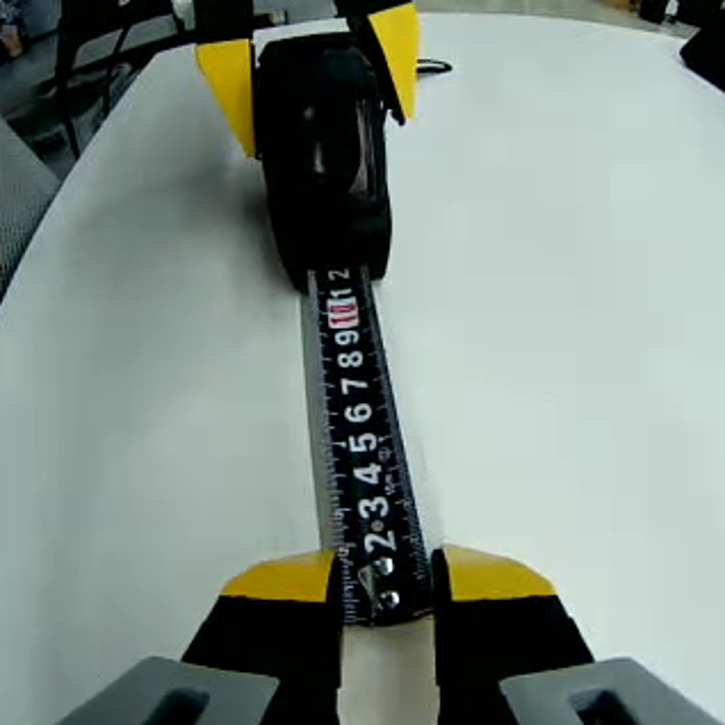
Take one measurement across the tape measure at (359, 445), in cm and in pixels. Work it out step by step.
Real size ≈ 2.1 cm
Opposite edges: (325, 452), (399, 439)
Apparent size = √((399 − 325)² + (452 − 439)²) = 75 px
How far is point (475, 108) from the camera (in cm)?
29.5
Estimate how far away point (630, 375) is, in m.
0.16
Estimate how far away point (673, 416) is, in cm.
14.9
